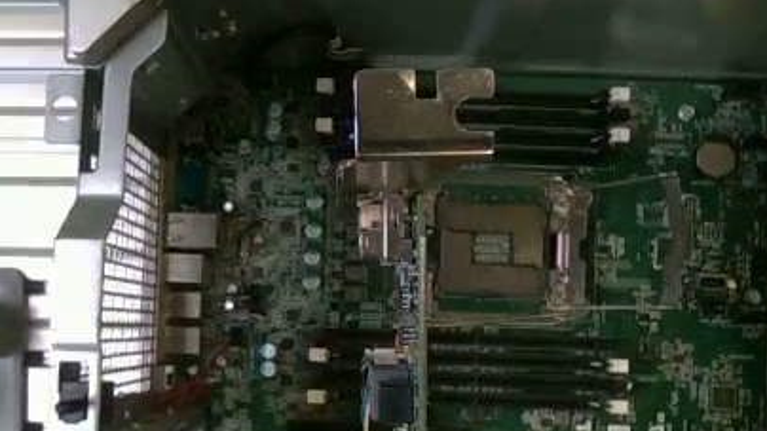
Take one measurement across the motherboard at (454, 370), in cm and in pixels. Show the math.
Actual size ~ 30.1 cm
Endpoints: (174, 360), (764, 383)
Size in pixels = sqrt((764 - 174)**2 + (383 - 360)**2) = 590 px
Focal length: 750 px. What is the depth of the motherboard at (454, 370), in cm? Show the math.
Depth = focal length * actual size / size in pixels = 750 * 30.1 / 590 = 38.3 cm
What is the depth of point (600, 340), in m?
0.380
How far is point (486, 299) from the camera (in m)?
0.385
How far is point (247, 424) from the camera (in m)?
0.388
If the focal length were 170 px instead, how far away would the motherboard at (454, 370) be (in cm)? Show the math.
Depth = focal length * actual size / size in pixels = 170 * 30.1 / 590 = 8.7 cm
